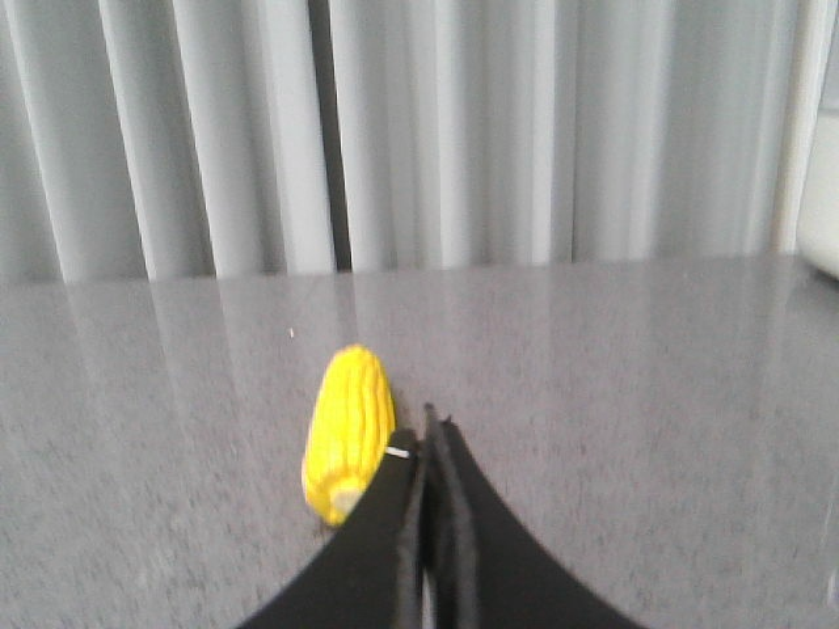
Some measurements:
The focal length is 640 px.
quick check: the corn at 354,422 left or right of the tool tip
left
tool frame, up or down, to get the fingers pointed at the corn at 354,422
down
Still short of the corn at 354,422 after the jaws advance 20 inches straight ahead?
no
